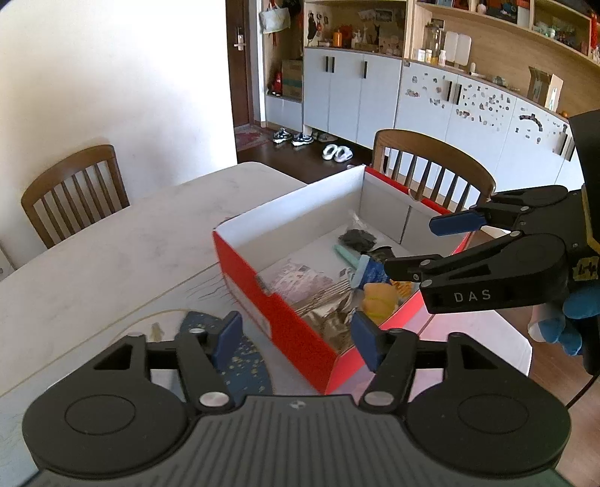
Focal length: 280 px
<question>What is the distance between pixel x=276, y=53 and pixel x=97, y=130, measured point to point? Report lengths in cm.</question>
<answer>230.9 centimeters</answer>
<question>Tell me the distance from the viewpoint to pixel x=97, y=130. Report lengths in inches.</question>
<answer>33.0 inches</answer>
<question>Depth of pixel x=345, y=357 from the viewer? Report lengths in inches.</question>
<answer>8.7 inches</answer>
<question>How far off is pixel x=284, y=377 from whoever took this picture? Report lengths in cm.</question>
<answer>29.9 centimeters</answer>
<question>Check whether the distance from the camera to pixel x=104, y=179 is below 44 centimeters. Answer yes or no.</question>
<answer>no</answer>
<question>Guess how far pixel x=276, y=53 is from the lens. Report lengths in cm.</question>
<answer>241.7 centimeters</answer>
